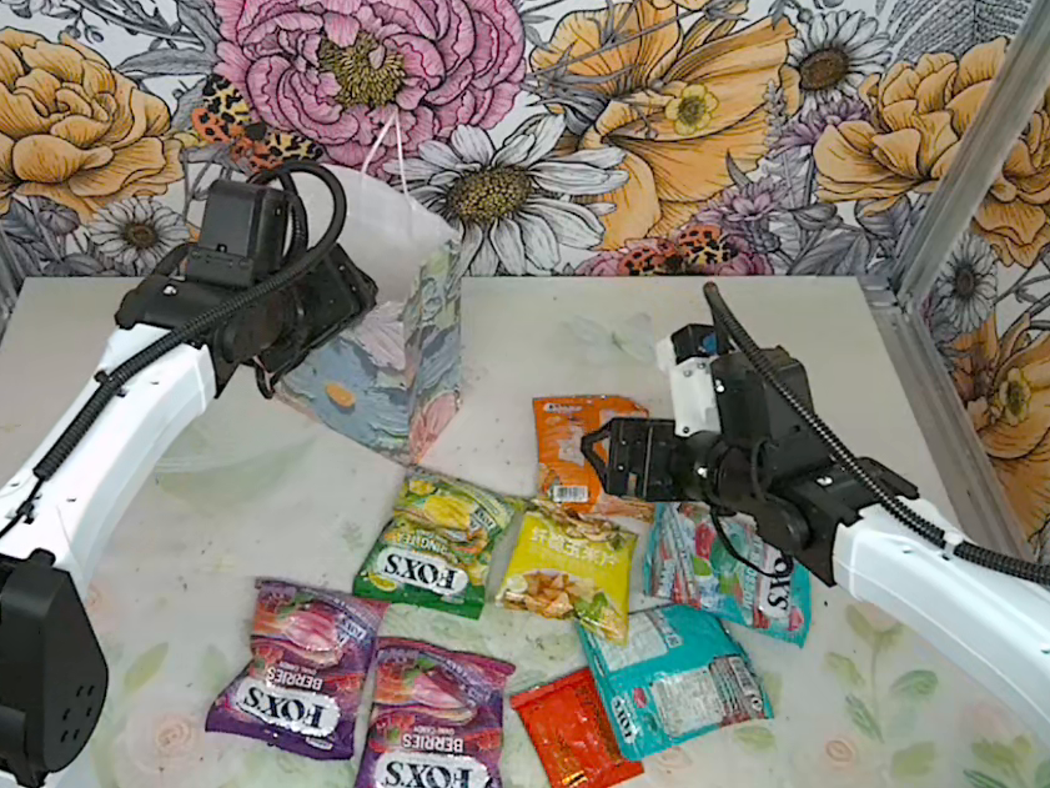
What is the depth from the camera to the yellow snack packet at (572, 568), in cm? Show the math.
Edge pixels: (513, 547), (631, 589)
True size ~ 12.3 cm
Apparent size = sqrt((631 - 513)**2 + (589 - 547)**2) = 125 px
Focal length ~ 950 px
Distance from the camera = focal length * true size / apparent size = 950 * 12.3 / 125 = 93.5 cm
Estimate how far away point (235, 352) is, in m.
0.628
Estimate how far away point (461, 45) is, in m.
1.025
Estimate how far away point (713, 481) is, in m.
0.732
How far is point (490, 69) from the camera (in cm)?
104.0
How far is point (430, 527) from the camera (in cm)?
97.1
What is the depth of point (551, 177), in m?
1.154
